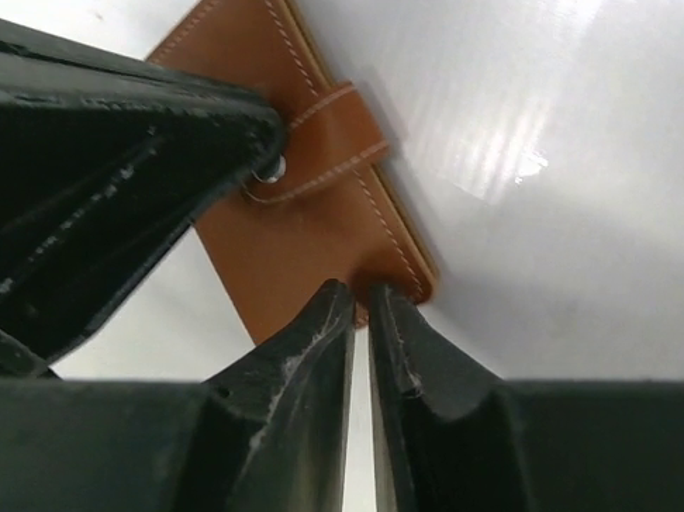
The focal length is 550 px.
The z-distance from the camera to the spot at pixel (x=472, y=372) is 85 mm.
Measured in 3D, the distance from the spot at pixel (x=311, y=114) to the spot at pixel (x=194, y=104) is 31 mm.
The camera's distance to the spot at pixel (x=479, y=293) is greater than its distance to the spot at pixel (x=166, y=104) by 30 mm.
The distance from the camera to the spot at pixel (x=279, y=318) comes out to 181 mm.
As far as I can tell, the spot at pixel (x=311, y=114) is 146 mm from the camera.
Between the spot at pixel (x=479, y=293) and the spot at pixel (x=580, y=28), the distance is 72 mm.
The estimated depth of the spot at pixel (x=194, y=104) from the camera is 129 mm.
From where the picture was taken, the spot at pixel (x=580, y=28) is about 116 mm away.
